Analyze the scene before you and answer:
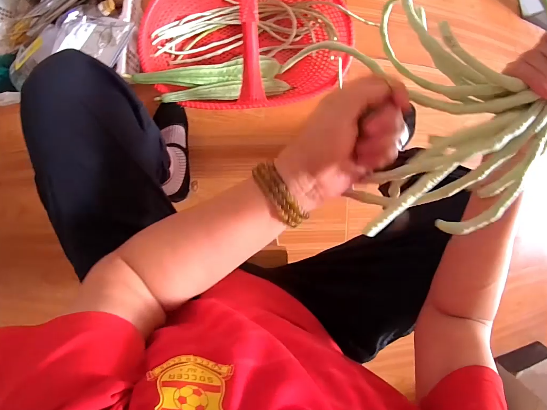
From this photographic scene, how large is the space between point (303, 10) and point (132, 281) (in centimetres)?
66.0

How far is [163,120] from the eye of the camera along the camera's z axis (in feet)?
2.266

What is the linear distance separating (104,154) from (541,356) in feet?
5.058

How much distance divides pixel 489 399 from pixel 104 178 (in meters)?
0.416

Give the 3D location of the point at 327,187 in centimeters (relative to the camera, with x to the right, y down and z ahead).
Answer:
(4.6, -1.4, 27.3)

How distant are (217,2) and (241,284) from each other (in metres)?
0.614

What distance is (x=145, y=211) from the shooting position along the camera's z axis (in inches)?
13.90

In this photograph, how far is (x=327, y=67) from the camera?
0.667 meters

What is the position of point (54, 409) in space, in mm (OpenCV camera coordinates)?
(-108, 101, 110)

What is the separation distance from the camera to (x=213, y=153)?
27.47 inches

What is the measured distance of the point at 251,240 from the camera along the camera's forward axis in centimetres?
28.5

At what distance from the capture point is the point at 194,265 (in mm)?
277

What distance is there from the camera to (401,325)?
0.376m

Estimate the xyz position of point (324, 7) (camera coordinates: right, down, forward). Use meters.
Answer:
(0.112, -0.433, 0.614)

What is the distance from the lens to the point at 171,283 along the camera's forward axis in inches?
10.72

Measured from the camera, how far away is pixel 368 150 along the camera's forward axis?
264mm
